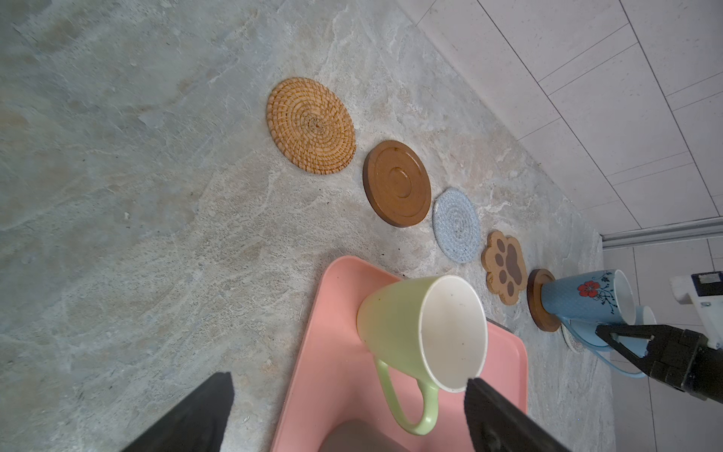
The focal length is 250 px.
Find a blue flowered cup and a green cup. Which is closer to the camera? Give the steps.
Blue flowered cup: pixel (578, 298), depth ≈ 43.9 cm
Green cup: pixel (411, 324), depth ≈ 19.0 cm
Comparison: 19.0 < 43.9
Closer: green cup
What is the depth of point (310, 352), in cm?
24.4
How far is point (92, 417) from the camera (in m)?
0.165
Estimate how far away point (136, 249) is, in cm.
19.2
